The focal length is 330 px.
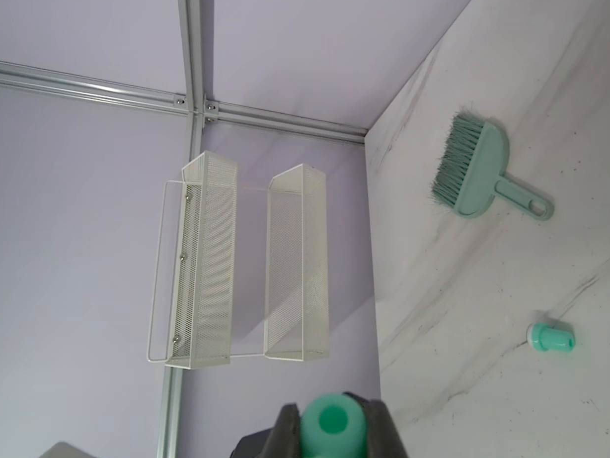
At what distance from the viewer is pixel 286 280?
2.272ft

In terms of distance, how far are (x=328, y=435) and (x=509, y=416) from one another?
398 millimetres

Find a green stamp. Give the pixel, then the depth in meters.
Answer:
(332, 455), 0.076 meters

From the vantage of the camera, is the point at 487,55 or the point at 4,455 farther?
the point at 4,455

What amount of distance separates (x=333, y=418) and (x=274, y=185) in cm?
64.5

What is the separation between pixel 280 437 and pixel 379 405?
2.8cm

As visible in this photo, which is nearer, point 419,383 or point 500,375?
point 500,375

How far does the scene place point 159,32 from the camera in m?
0.572

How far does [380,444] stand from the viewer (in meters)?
0.074

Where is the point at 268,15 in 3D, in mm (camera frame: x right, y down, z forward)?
(-54, -312, 532)

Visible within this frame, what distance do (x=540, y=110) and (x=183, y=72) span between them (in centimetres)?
60.7

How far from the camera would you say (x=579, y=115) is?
0.304 metres

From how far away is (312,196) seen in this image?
61.3cm

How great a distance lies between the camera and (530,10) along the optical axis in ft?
1.198

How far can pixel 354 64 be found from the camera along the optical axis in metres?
0.629

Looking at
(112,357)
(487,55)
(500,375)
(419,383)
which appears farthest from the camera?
(112,357)

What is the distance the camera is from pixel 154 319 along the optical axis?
0.642 meters

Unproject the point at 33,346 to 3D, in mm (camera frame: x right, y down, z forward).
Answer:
(-450, 183, 595)

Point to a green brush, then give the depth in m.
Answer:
(478, 170), 0.424 m
